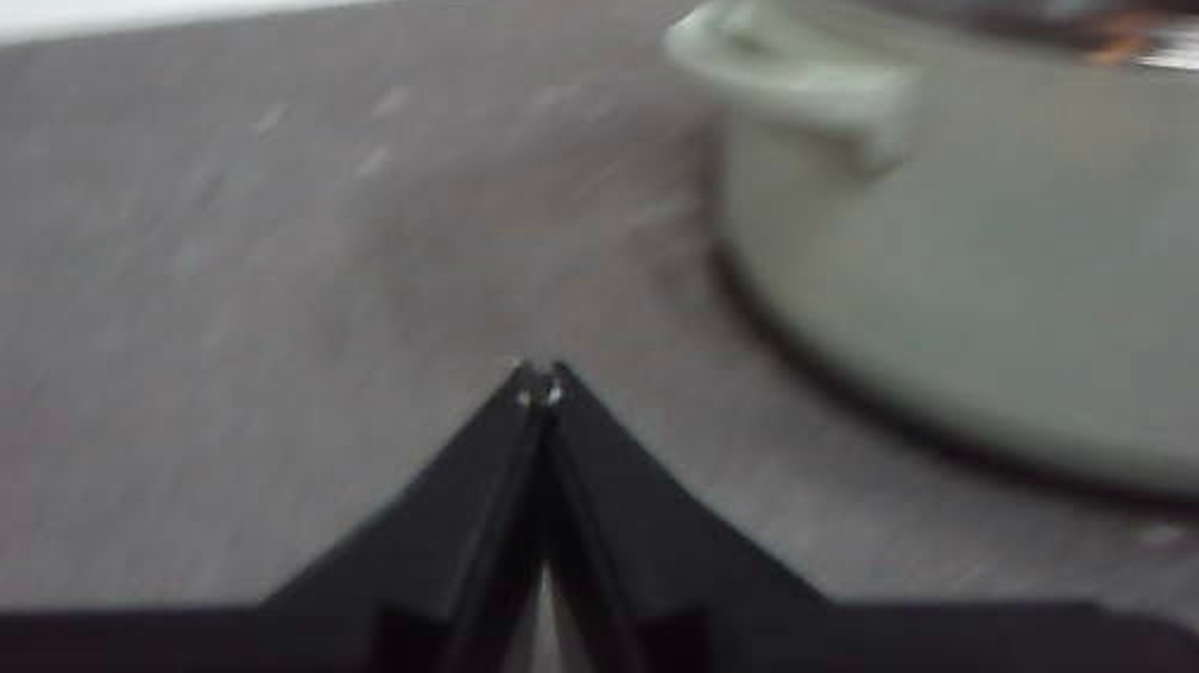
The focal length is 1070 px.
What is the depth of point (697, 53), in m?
0.286
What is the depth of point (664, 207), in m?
0.460
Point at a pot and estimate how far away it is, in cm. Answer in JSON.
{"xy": [989, 43], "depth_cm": 24.8}
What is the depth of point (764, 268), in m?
0.342
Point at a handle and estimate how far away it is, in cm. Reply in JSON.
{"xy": [794, 74], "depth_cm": 26.9}
